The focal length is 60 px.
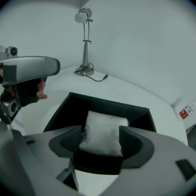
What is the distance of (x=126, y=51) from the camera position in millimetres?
326

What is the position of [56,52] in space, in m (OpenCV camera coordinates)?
(-0.388, -0.430, 0.391)

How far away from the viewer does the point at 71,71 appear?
1.563ft

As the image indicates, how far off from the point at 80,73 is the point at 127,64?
0.356 metres

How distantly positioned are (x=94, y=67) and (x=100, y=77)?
0.192 m

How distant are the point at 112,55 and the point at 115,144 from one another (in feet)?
1.743

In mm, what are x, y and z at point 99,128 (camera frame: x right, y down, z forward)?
(2, 55, 98)

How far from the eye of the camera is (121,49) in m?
0.331

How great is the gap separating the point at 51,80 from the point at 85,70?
0.270 metres

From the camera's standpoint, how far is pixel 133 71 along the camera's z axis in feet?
1.227

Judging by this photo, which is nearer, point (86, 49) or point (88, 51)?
point (86, 49)

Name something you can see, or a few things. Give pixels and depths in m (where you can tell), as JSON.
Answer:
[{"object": "tissue pack", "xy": [104, 132], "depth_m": 0.096}, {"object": "box", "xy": [104, 104]}]

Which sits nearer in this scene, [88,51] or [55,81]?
[55,81]

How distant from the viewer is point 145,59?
0.914 feet

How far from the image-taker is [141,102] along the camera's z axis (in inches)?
10.90

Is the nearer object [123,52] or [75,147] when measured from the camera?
[75,147]

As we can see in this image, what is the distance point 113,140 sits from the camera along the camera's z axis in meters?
0.088

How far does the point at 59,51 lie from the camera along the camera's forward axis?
39.8cm
